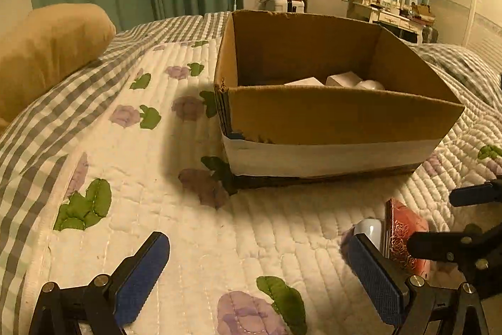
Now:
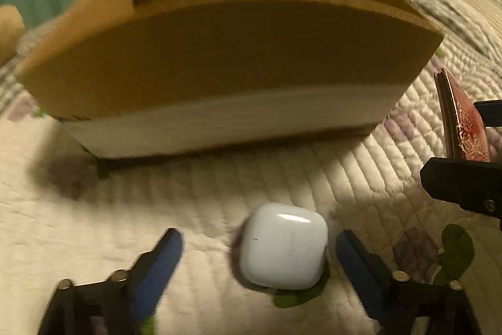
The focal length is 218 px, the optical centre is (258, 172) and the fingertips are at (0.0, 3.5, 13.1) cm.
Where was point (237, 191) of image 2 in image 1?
[344, 209]
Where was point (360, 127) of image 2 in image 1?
[410, 167]
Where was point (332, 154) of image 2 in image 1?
[394, 185]
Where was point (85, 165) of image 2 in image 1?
[211, 180]
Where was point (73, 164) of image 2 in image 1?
[201, 177]
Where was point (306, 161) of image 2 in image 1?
[381, 189]
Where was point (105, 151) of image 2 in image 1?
[249, 170]
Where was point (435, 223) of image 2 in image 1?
[458, 227]
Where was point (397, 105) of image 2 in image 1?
[432, 152]
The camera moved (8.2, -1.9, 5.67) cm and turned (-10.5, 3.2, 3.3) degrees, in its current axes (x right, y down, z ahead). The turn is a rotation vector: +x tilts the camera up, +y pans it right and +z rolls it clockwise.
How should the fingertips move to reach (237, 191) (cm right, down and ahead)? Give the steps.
Same point in image 1: (344, 209)
Lens distortion: too large to triangulate
Estimated depth ≈ 13.9 cm
Right of the camera = (x - centre x) * depth / focal length = (237 - 258) * 13.9 / 218 = -1.3 cm
Down from the camera = (y - centre y) * depth / focal length = (191 - 172) * 13.9 / 218 = 1.2 cm
Offset = (right, down, depth) - fingertips = (-1.3, 1.2, 13.9) - (0.0, 3.5, 13.1) = (-1.3, -2.3, 0.8) cm
Would closing now pinch that exact spot? no
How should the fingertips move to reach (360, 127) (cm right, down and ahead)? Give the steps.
Same point in image 1: (410, 167)
Lens distortion: too large to triangulate
Estimated depth ≈ 14.5 cm
Right of the camera ≈ 7.5 cm
Down from the camera ≈ -3.3 cm
Offset = (right, down, depth) - fingertips = (7.5, -3.3, 14.5) - (0.0, 3.5, 13.1) = (7.5, -6.8, 1.4) cm
Would closing now pinch that exact spot? no
